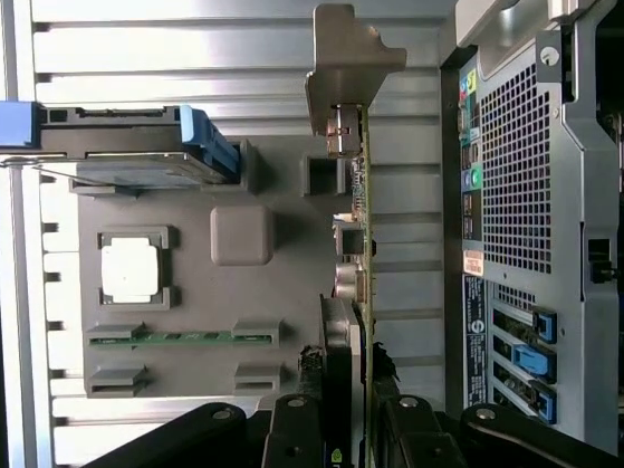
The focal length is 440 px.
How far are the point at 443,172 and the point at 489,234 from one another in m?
0.070

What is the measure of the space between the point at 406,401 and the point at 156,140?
0.155m

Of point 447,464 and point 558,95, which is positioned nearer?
point 447,464

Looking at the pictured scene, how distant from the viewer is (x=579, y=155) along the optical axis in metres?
0.190

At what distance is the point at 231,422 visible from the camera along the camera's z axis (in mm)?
96

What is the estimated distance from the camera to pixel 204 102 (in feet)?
1.166

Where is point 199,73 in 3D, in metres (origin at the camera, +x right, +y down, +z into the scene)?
(-0.090, -0.129, 0.355)

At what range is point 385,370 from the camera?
0.138 meters

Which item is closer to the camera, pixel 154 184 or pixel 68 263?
pixel 154 184

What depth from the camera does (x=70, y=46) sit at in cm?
35.5

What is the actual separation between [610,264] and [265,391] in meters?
0.244

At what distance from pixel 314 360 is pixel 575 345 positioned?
0.427 ft

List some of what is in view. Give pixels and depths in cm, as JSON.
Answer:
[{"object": "tray", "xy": [192, 298], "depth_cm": 34.9}, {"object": "gpu", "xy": [362, 245], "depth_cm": 14.5}]

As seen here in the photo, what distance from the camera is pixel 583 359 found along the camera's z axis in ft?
0.626

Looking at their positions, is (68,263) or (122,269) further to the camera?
(68,263)

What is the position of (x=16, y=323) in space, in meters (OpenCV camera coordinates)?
(-0.239, 0.072, 0.357)

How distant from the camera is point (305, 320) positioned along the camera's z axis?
0.351m

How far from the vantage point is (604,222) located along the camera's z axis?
189 mm
